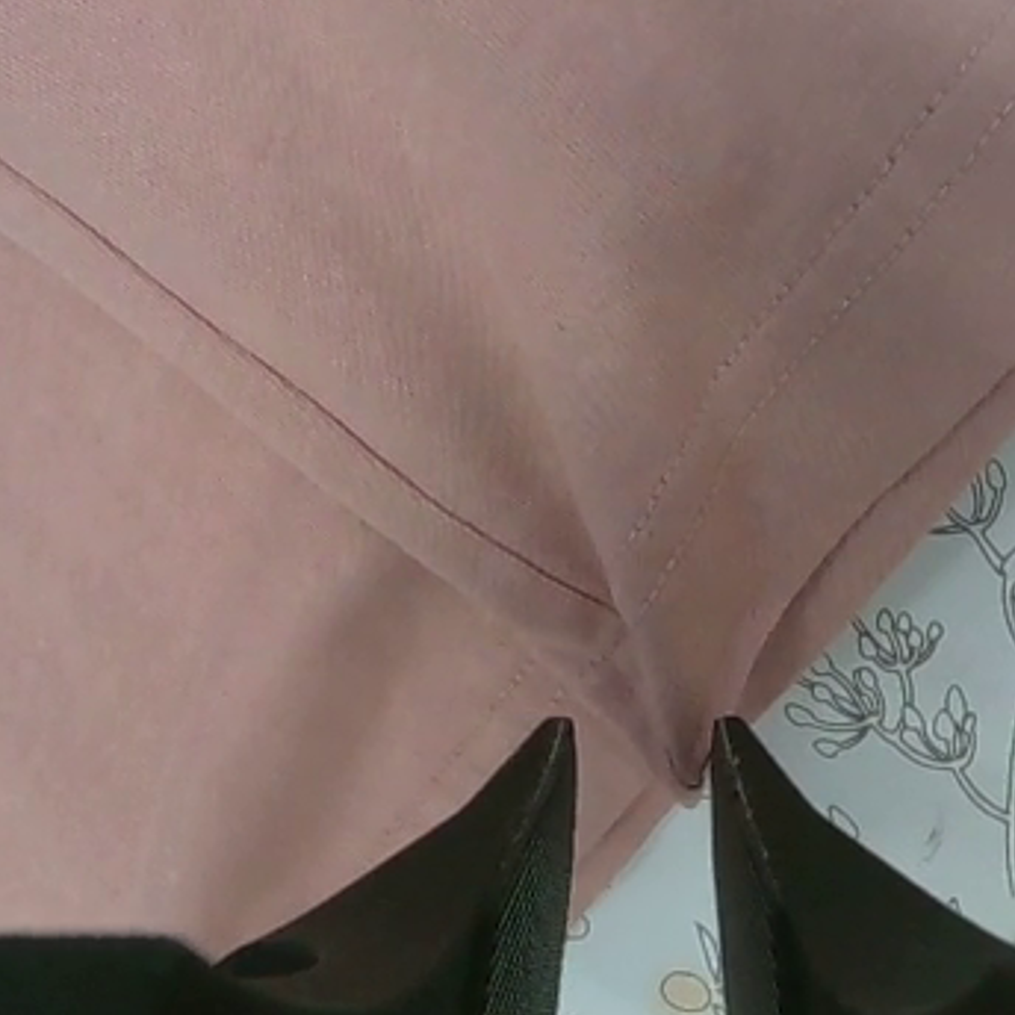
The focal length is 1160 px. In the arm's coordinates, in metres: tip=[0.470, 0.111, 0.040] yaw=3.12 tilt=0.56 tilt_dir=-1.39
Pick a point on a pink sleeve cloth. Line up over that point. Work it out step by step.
Pink sleeve cloth: at (317, 328)
Spot straight below the gripper: (650, 707)
Gap right in the image ≈ -0.043 m
Gap up in the image ≈ 0.050 m
Image right, in the arm's axes = (cos(yaw), sin(yaw)) = (cos(3.12), sin(3.12)) = (-1.000, 0.022)
Image up, in the arm's axes = (-sin(yaw), cos(yaw)) = (-0.022, -1.000)
Move = gap right × image right + gap up × image up = -0.043 × (-1.000, 0.022) + 0.050 × (-0.022, -1.000) = (0.042, -0.051) m
Target = tip + move = (0.470, 0.111) + (0.042, -0.051) = (0.512, 0.060) m
Length of the move = √(0.042² + (-0.051)²) = 0.066 m
Already lined up (within 0.02 m)? 0.066 ≥ 0.02, so no
